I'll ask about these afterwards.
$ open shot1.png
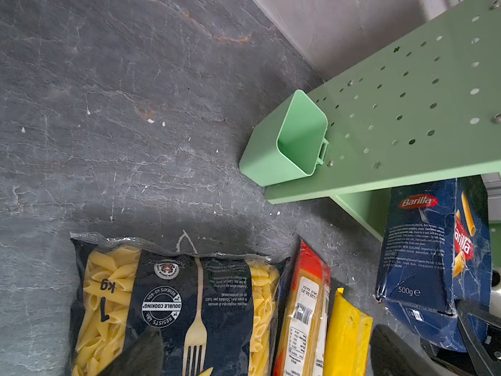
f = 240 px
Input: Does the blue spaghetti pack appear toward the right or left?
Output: right
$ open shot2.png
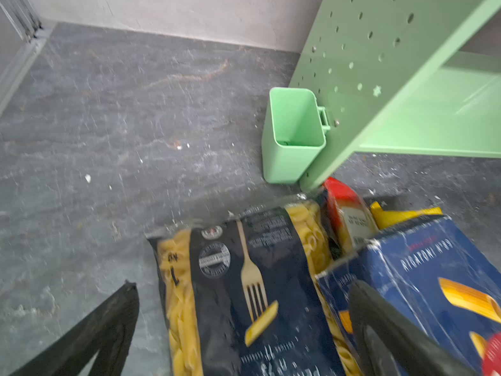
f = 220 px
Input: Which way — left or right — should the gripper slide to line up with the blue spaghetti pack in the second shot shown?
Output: right
